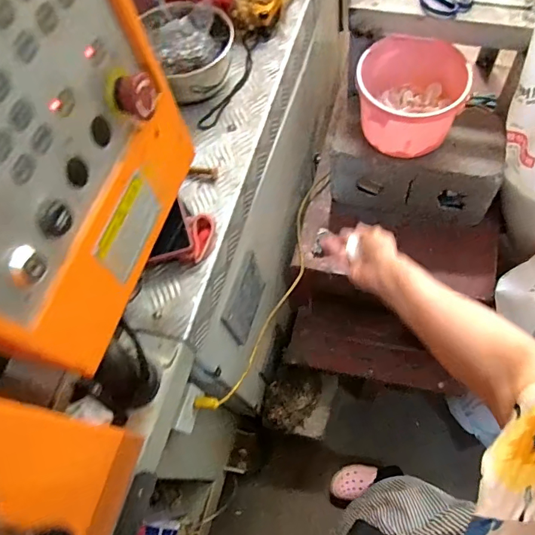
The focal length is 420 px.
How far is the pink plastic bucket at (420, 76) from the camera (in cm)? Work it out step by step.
Edges: (413, 36), (413, 158)
True size ~ 25.3 cm
Size in pixels = 158 - 36 = 122 px
Depth = focal length * true size / size in pixels = 420 * 25.3 / 122 = 87.1 cm
